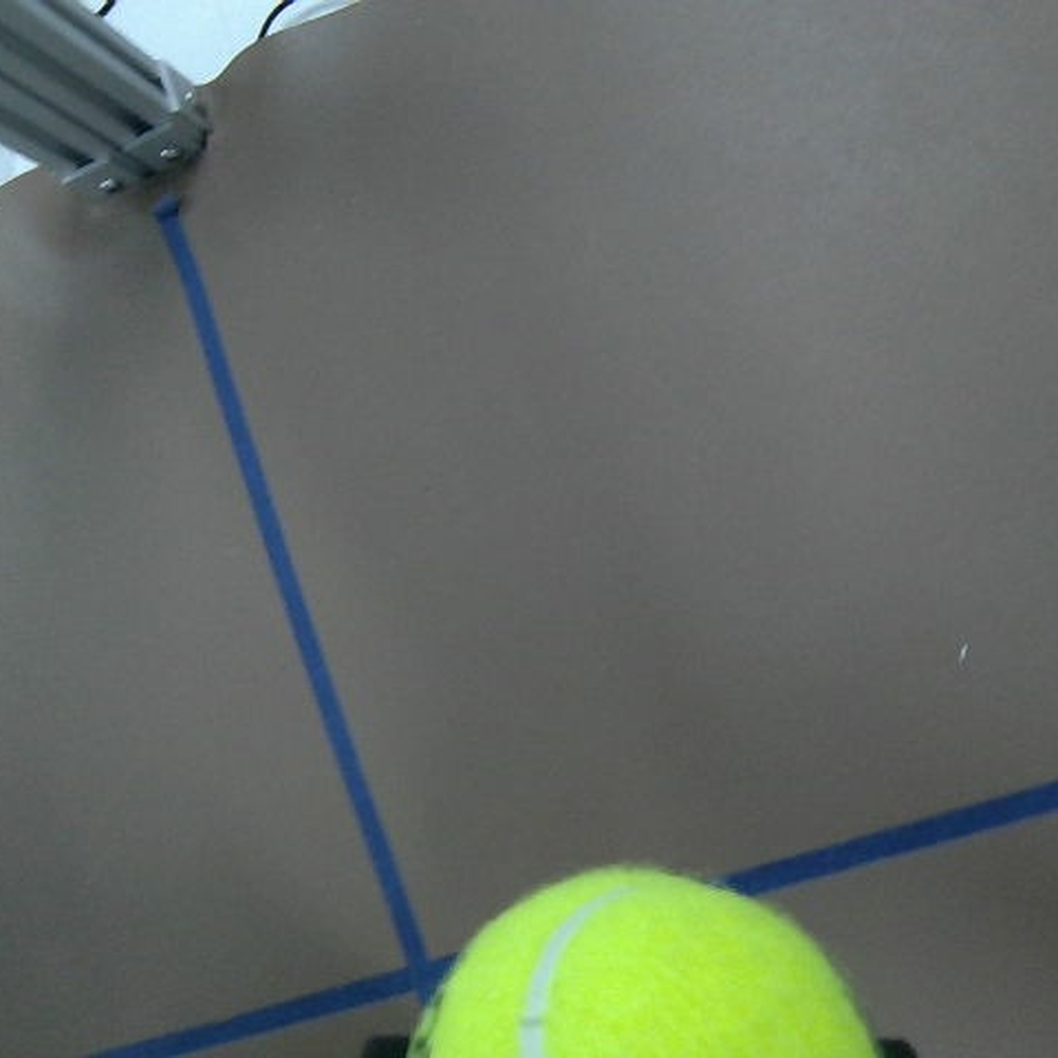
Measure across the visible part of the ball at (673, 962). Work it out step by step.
Real span ≈ 5.3 cm
Edges: (457, 962), (827, 962)
Span in the image = 827 − 457 = 370 px
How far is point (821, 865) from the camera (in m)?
0.37
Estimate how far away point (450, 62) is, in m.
0.43
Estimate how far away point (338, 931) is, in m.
0.42
